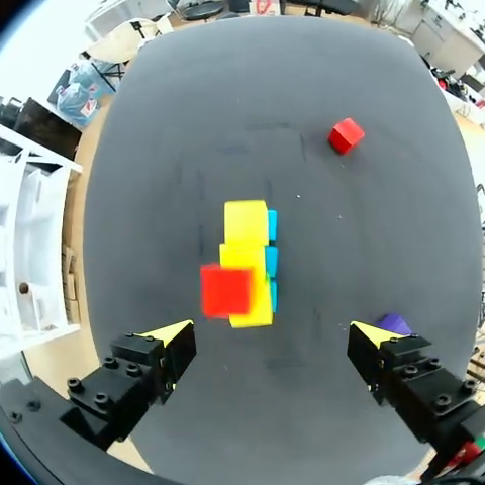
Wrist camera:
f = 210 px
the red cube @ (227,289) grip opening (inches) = 1.2
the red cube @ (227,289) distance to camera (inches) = 4.9
